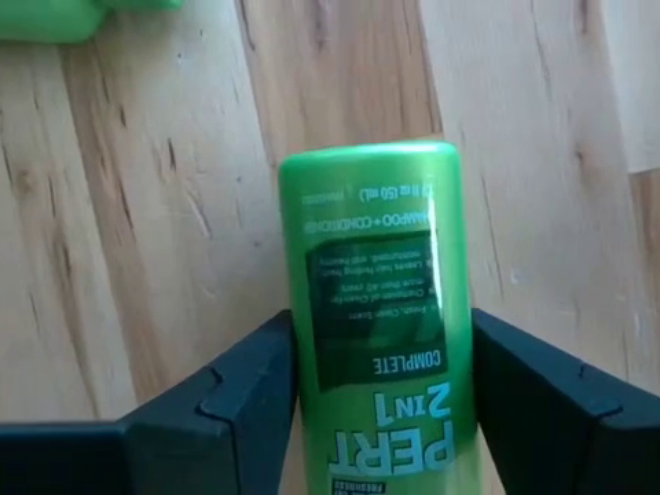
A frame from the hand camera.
Operator: The green bottle at <376, 330> and the spot at pixel <413, 311>: distance?
Robot: 0.8 cm
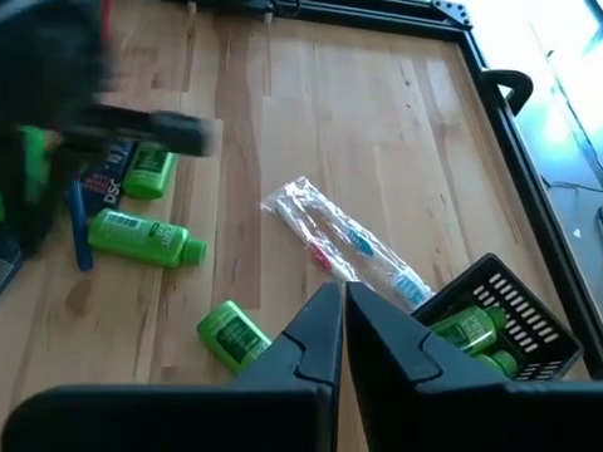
Operator: The green bottle at <147, 236> and the black tray at <501, 308>: distance?
Robot: 33.2 cm
